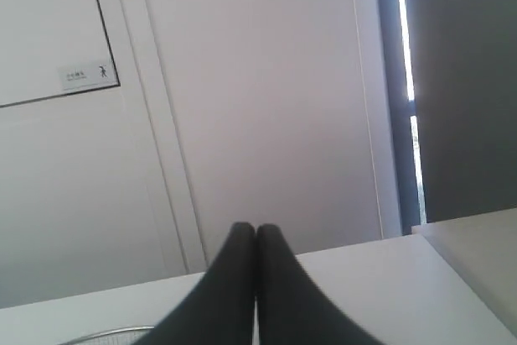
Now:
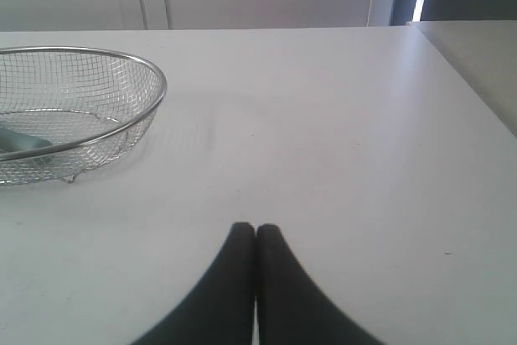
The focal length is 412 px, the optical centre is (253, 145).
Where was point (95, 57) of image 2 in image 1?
hidden
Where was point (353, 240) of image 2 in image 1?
out of view
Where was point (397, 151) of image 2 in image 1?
out of view
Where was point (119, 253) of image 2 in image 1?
out of view
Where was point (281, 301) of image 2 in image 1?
on the gripper
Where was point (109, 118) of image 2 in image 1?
out of view
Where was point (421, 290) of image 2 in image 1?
out of view
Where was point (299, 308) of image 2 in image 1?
on the gripper
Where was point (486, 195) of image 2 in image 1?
out of view
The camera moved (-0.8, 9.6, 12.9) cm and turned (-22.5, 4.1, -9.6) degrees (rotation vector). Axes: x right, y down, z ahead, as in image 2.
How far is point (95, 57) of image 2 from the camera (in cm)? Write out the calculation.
Match in image 1: hidden, so can't triangulate
Estimated depth ~ 47.5 cm
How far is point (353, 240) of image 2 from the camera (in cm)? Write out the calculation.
Match in image 1: out of view, so can't triangulate
Estimated depth ~ 31.8 cm
